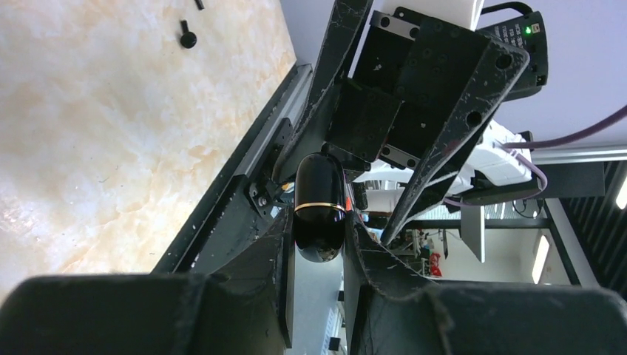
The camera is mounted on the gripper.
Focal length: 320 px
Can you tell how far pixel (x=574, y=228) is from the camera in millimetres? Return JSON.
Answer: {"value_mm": 4211}
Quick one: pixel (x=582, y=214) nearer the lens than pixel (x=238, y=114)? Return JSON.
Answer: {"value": false}
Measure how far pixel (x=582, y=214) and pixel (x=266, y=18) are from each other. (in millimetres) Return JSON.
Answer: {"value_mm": 4951}
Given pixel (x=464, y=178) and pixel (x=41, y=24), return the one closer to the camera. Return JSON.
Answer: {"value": "pixel (x=41, y=24)"}
